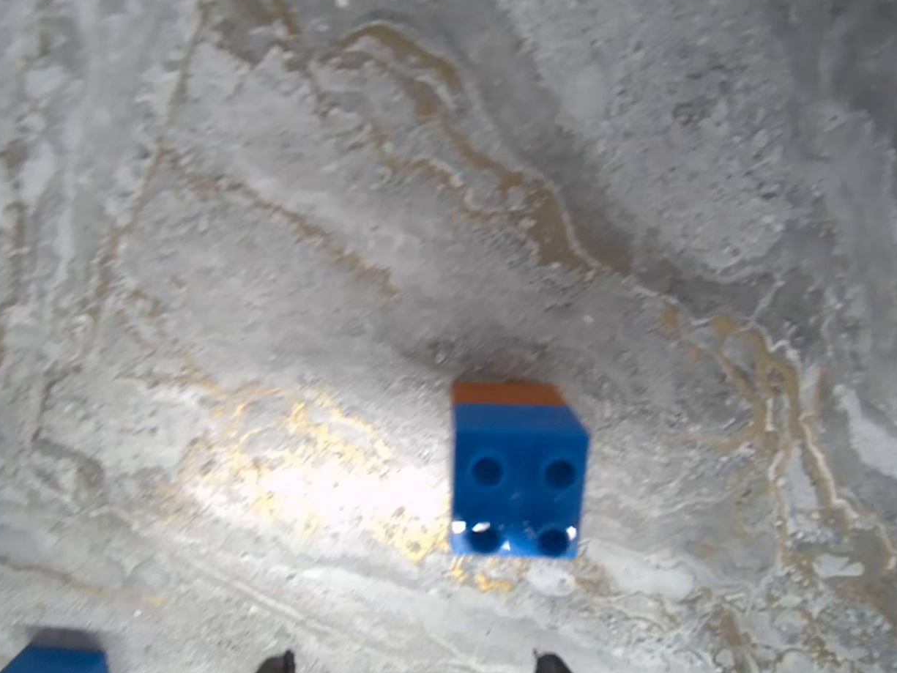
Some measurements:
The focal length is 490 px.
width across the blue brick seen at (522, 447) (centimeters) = 3.0
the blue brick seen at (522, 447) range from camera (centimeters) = 11.2
